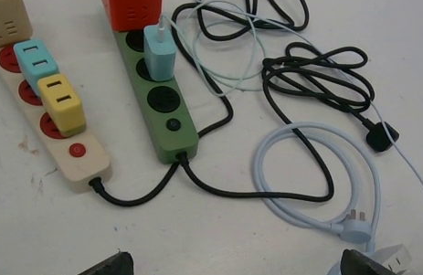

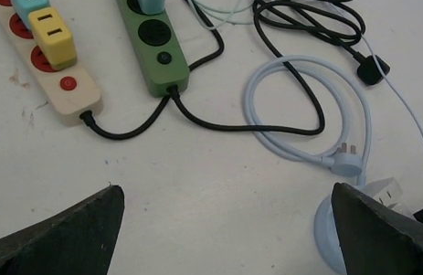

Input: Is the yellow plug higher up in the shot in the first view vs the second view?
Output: no
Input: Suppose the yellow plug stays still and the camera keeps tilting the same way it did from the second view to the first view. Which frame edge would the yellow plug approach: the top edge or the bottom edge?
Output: the bottom edge
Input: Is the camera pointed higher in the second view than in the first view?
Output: no
